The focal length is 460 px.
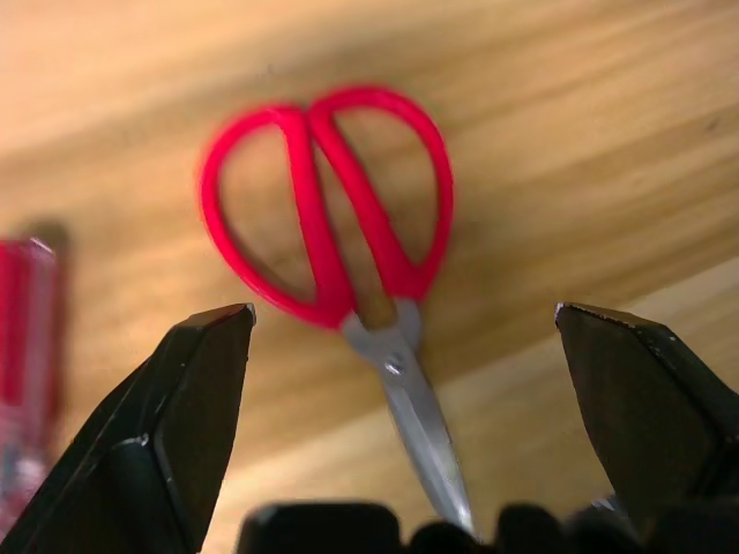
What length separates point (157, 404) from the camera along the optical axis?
2.51 inches

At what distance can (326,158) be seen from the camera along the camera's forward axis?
0.171 m

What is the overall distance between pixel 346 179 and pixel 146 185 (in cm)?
7.5

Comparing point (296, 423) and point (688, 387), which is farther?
point (296, 423)

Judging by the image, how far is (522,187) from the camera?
0.172 meters

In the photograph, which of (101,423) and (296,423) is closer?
(101,423)

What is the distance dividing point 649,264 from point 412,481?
11.6cm

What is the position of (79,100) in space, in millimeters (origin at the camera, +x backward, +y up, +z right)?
(-177, 70, -114)

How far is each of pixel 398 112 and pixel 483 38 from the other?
0.178 ft

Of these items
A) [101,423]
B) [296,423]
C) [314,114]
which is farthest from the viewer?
[314,114]

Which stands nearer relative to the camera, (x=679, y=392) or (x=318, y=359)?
(x=679, y=392)

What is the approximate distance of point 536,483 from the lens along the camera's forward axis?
0.477ft

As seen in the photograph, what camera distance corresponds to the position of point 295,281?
161 mm

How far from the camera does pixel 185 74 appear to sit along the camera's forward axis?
181mm

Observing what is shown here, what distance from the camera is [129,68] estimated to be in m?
0.181

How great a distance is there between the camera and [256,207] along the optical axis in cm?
16.7

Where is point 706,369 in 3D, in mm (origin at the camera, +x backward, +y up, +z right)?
(-68, -14, 51)

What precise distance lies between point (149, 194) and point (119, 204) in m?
0.012

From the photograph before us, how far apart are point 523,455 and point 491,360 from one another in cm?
3.2

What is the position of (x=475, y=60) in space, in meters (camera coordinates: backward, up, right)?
(-0.185, 0.090, 0.044)

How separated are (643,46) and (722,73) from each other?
35mm

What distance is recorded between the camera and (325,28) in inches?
7.42

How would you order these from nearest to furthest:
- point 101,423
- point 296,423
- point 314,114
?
point 101,423 < point 296,423 < point 314,114
